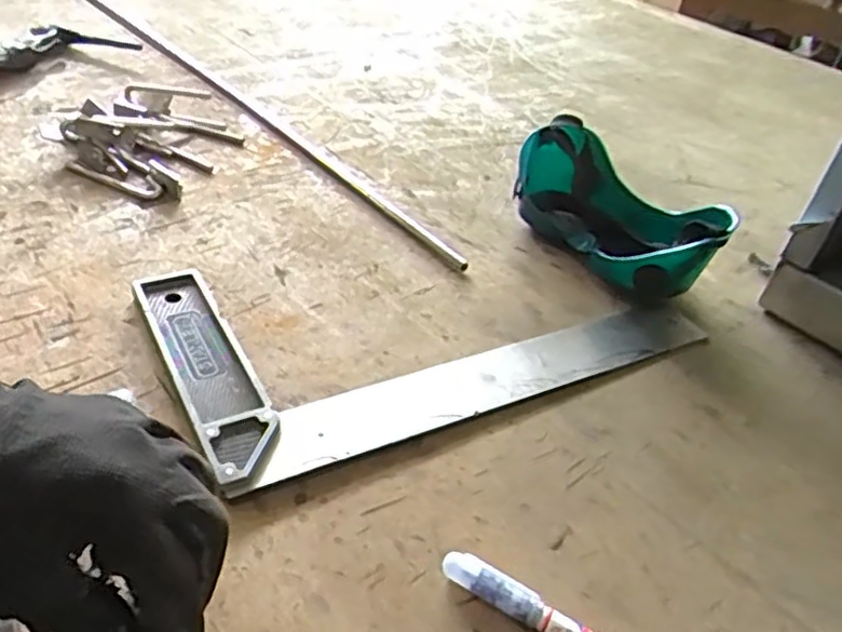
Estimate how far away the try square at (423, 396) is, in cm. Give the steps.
Opposite edges: (220, 489), (701, 330)
Physical size ≈ 34.4 cm
Size in the image = √((701 - 220)² + (489 - 330)²) = 507 px
Focal length ≈ 710 px
Distance from the camera = focal length · physical size / size in the image = 710 · 34.4 / 507 = 48.2 cm
